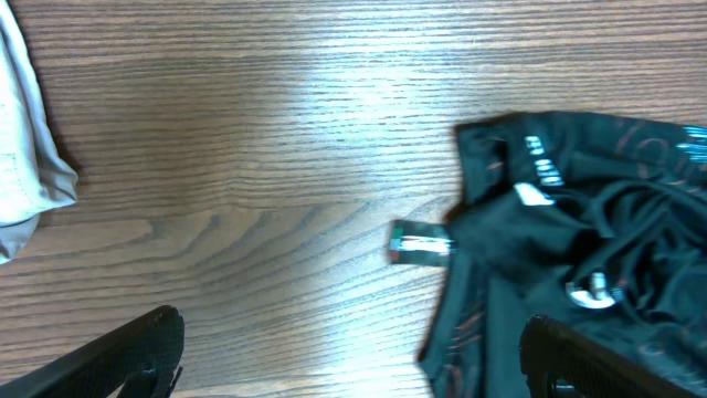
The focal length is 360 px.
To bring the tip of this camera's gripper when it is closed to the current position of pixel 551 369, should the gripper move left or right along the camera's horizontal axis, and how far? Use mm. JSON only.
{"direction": "right", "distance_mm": 46}

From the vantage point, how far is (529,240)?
9.64 inches

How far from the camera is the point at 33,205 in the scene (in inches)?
6.79

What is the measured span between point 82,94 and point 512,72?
0.251 metres

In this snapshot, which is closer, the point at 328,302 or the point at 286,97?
the point at 286,97

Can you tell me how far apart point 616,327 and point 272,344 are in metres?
0.263

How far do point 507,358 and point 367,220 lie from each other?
153mm

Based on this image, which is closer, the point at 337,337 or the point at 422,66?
the point at 422,66

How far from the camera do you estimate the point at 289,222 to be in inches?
8.94

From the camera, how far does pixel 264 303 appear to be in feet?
0.778

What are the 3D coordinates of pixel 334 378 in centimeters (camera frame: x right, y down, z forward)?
(-1.5, 12.9, 25.9)

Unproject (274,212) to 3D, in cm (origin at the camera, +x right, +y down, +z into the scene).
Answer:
(-5.0, 0.8, 22.4)

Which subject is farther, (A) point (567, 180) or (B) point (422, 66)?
(A) point (567, 180)

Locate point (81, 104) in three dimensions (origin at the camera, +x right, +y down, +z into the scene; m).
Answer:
(-0.150, -0.052, 0.194)

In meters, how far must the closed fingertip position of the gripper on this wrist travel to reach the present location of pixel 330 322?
0.161

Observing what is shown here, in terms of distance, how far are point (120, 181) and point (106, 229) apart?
0.031 metres

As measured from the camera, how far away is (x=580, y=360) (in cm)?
7.2

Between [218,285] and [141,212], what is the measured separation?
0.064m

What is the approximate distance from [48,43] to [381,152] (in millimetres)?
189

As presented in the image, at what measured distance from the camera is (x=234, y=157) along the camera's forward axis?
21.3 centimetres

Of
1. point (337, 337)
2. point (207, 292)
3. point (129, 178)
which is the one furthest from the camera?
point (337, 337)

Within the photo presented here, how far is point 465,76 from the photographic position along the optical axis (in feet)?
0.729

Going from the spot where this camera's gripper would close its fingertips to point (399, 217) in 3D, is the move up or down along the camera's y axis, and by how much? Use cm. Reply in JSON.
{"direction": "up", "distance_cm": 2.2}

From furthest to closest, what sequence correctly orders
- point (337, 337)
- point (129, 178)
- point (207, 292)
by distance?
point (337, 337) > point (207, 292) > point (129, 178)

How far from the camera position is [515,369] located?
27.0 cm

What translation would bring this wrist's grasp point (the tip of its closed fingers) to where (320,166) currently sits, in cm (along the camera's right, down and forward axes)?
(-2.0, -5.5, 12.7)

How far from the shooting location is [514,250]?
9.68 inches
